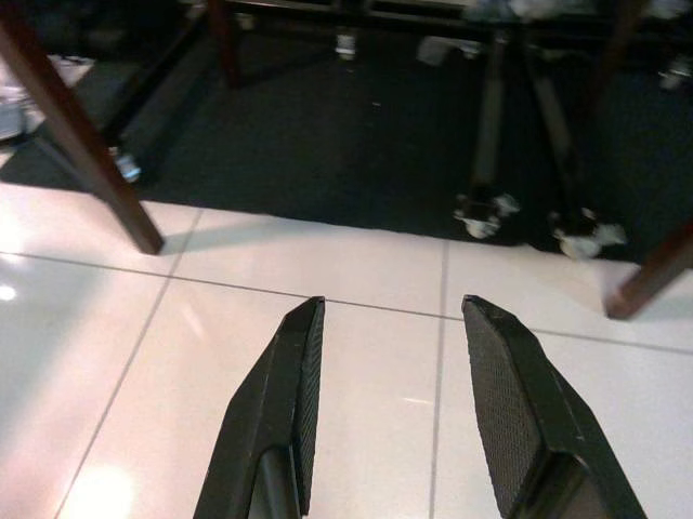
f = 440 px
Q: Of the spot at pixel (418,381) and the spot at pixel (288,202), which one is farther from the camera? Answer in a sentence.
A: The farther one is the spot at pixel (288,202).
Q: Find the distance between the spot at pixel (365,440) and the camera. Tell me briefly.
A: 25.9 inches or so.
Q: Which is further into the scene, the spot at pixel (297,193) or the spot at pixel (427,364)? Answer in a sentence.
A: I think the spot at pixel (297,193).
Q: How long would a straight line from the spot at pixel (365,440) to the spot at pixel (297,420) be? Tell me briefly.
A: Roughly 25.3 inches in a straight line.
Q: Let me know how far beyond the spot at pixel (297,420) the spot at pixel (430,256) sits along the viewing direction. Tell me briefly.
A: About 30.7 inches.
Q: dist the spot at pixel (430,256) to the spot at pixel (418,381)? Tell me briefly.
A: About 9.8 inches apart.
